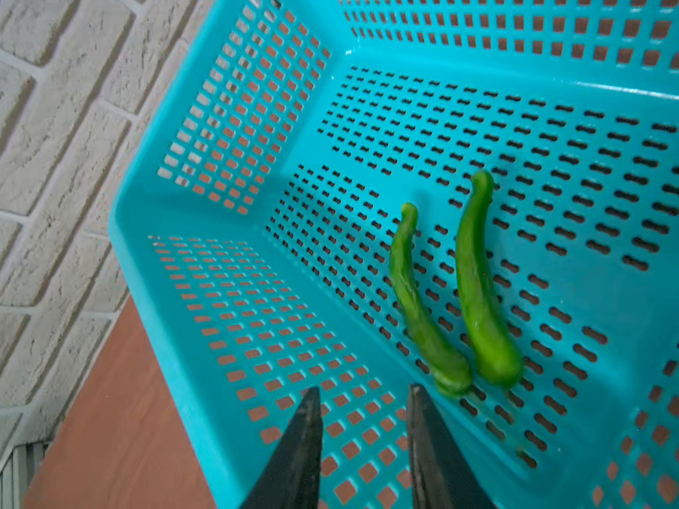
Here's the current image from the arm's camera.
Question: If the photo were mistakenly rotated 180 degrees and then flipped top-to-bottom, which side of centre would the teal basket located at (626, 83) be on, right or left? Return JSON.
Answer: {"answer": "left"}

Question: If a crop mistakenly cut the small green pepper located at (497, 355) out of the photo, which half was kept, left or right? Return JSON.
Answer: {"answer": "left"}

